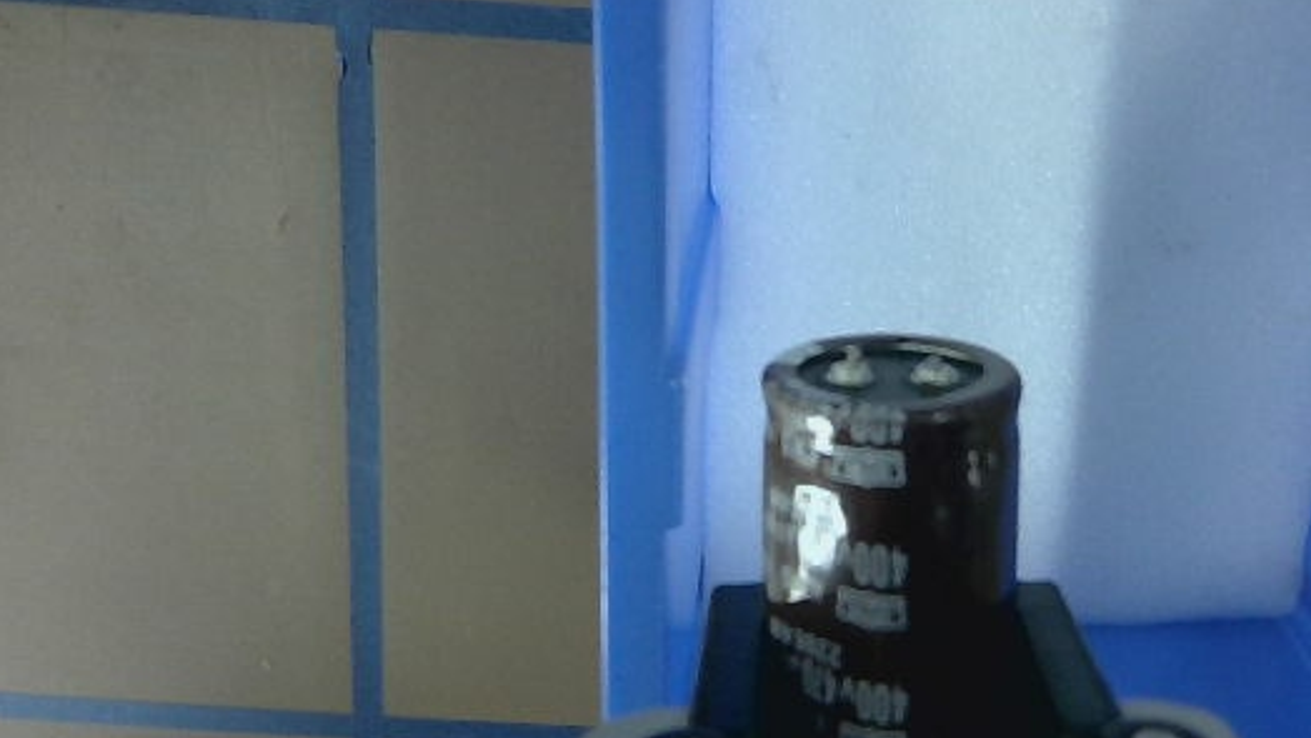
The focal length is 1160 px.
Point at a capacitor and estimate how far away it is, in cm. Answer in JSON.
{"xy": [894, 426], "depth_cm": 12.8}
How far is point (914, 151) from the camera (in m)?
0.303
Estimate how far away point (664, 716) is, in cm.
11.8
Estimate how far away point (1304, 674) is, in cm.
32.5
